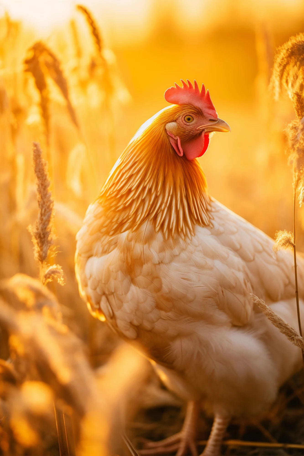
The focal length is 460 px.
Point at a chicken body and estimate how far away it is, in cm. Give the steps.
Pixel: (188, 277)
Edges: (122, 154), (262, 411)
Size in pixels = √((262 - 122)² + (411 - 154)²) = 293 px
True size ≈ 34.9 cm
Distance = focal length × true size / size in pixels = 460 × 34.9 / 293 = 54.8 cm
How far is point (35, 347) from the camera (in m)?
0.383
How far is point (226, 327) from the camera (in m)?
0.552
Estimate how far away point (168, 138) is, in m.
0.526
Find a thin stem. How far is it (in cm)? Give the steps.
Pixel: (294, 261)
Edges: (293, 192), (300, 335)
Size in pixels = √((300 - 293)² + (335 - 192)²) = 143 px
True size ≈ 14.7 cm
Distance = focal length × true size / size in pixels = 460 × 14.7 / 143 = 47.3 cm
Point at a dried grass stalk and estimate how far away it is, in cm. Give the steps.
Pixel: (44, 220)
Edges: (38, 143), (49, 280)
Size in pixels = √((49 - 38)² + (280 - 143)²) = 137 px
True size ≈ 13.3 cm
Distance = focal length × true size / size in pixels = 460 × 13.3 / 137 = 44.7 cm
